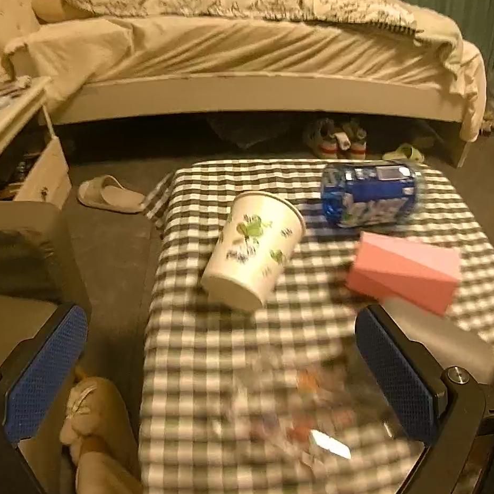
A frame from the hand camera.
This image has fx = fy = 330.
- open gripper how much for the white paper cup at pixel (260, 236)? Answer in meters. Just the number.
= 0.057
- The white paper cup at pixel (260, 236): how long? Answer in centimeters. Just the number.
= 10.0
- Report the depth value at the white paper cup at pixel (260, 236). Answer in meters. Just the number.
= 0.254
